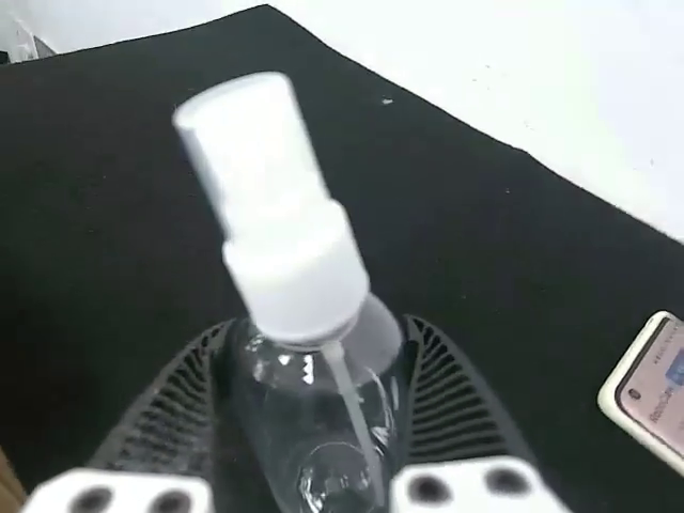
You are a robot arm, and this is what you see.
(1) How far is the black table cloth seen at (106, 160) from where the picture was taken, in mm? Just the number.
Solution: 256
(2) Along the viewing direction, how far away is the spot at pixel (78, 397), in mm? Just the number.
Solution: 174
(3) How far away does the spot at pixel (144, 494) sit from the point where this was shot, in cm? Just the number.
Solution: 7.5
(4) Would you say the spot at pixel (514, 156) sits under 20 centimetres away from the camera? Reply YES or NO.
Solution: NO
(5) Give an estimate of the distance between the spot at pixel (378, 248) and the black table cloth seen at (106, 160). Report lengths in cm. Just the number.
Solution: 15.0
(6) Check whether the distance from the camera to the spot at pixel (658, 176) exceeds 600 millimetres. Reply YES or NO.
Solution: NO
